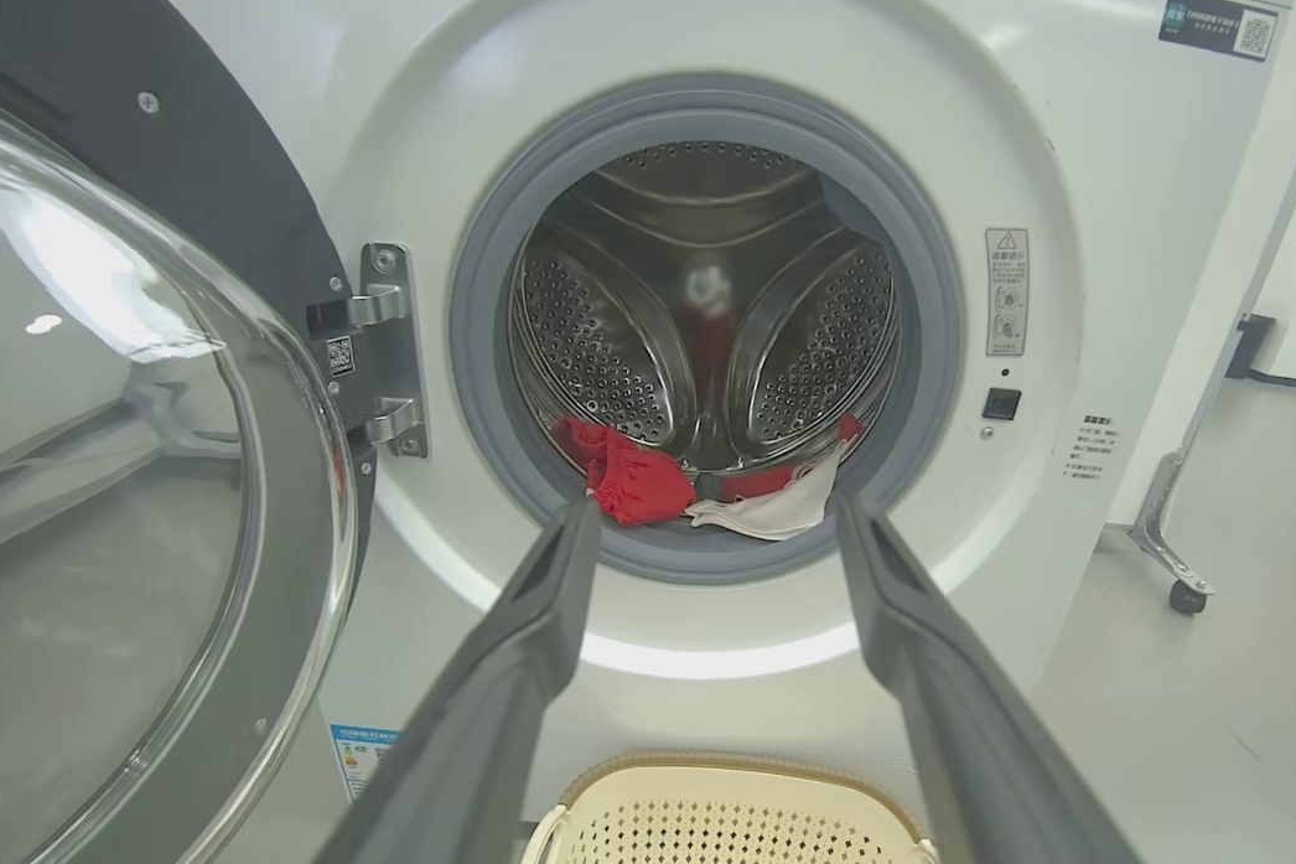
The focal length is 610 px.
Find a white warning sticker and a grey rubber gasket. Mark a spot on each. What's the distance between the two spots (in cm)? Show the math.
White warning sticker: pixel (1006, 239), depth ≈ 35.0 cm
Grey rubber gasket: pixel (741, 109), depth ≈ 32.4 cm
Offset across the image ≈ 16.7 cm
Depth offset = 35.0 - 32.4 = 2.6 cm
Distance = √(offset across the image² + depth offset²) = √(16.7² + 2.6²) = 16.9 cm
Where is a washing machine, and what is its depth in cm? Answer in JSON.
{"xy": [356, 221], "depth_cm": 34.0}
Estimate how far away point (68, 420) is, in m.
0.19
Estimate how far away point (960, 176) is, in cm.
33.7
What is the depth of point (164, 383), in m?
0.22
